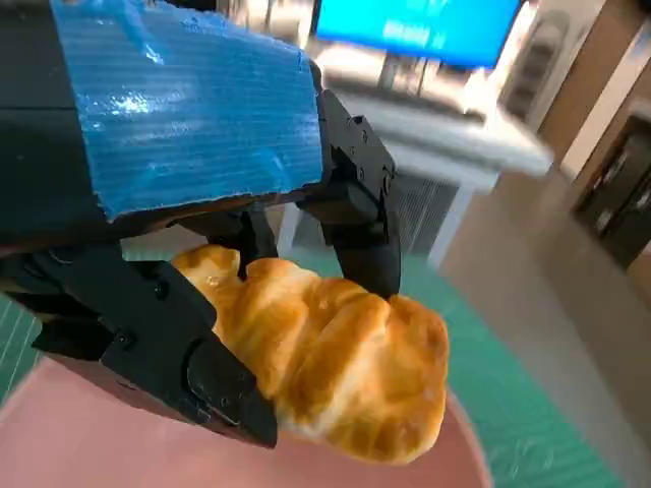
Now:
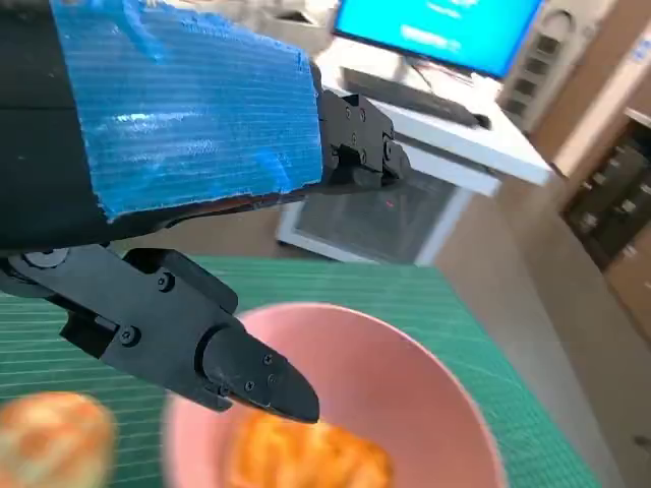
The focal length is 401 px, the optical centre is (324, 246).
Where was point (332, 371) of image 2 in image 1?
hidden
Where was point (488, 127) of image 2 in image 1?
[483, 121]
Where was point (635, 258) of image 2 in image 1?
out of view
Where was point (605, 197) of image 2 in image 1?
[617, 195]
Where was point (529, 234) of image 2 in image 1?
[541, 237]
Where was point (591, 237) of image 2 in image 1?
[606, 235]
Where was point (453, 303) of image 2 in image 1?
[445, 294]
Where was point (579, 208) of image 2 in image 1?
[592, 206]
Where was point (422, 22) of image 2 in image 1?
[403, 19]
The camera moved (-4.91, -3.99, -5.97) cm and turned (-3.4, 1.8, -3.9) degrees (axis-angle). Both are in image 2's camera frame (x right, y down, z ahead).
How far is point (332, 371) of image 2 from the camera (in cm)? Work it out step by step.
In image 1: hidden, so can't triangulate
Depth by eye ~ 32.3 cm
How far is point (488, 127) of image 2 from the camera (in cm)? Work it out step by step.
In image 1: (483, 121)
Lens distortion: small
With the camera's turn undone = (483, 121) rotated by (3.4, -1.8, 3.9) degrees = (481, 107)
Parallax in y = 107 - 127 = -20 px
Pixels from centre = 107 - 246 = -139 px
Depth = (focal length * move down - pixels from centre * move ahead) / parallax = (401 * (-3.99) - (-139) * (-5.97)) / (-20) = (-1599.99 - 829.83) / (-20) = -2429.82 / (-20) = 121.5 cm
